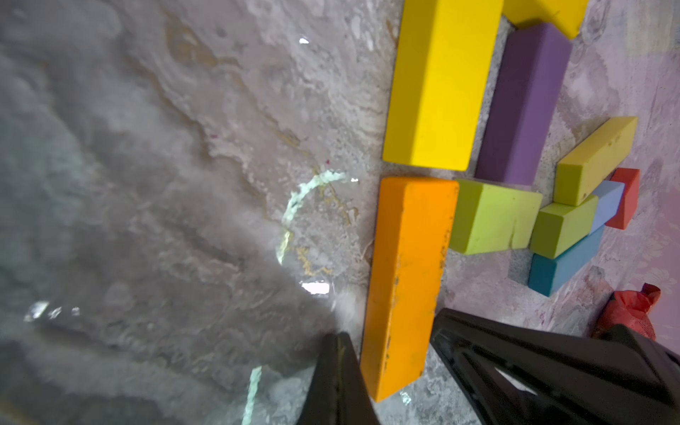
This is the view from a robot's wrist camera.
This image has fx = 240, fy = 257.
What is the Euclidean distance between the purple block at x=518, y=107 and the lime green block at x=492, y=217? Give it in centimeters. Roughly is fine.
5
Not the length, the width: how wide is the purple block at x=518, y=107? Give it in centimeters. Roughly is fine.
3
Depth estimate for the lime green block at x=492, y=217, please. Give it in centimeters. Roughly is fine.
11
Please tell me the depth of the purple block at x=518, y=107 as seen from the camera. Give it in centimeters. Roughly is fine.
10
